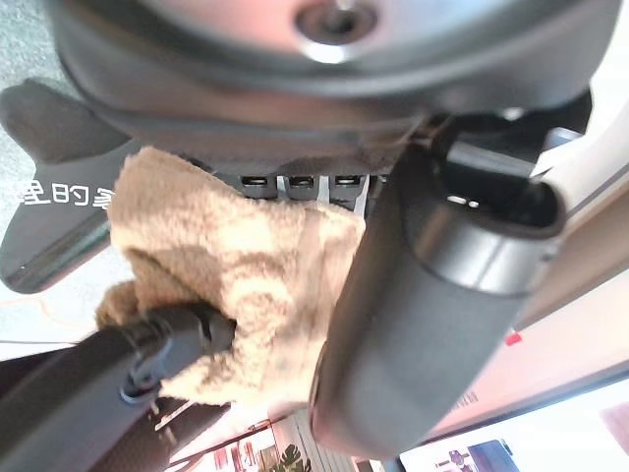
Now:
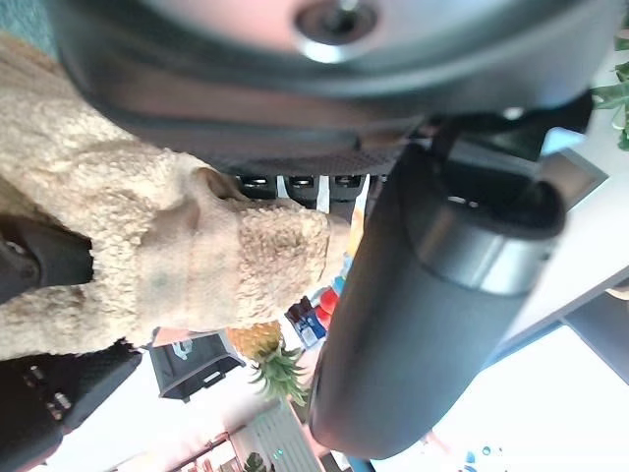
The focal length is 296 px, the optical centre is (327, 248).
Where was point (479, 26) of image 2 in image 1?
on the gripper
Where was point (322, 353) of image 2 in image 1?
on the gripper
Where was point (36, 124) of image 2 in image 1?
hidden
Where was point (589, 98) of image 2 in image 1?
on the gripper
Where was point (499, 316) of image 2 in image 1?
on the gripper
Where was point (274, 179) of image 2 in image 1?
on the gripper
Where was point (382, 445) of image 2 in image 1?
on the gripper
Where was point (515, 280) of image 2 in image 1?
on the gripper
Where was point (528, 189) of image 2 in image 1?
on the gripper
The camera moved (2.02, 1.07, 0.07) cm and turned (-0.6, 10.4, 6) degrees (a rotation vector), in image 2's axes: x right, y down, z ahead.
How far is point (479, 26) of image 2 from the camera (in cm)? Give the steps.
Match in image 1: it moves with the camera, so can't triangulate
Depth ~ 4.2 cm
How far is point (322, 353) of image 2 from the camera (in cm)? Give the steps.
Match in image 1: it moves with the camera, so can't triangulate
Depth ~ 8.8 cm
